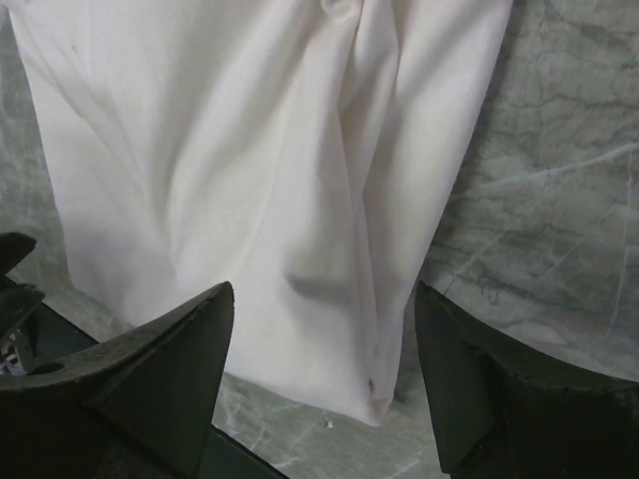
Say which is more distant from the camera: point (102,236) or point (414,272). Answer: point (102,236)
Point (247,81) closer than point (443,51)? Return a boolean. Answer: False
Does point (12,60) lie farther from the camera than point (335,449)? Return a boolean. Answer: True
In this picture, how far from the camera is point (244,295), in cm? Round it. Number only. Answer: 19
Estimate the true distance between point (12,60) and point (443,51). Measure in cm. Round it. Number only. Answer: 31
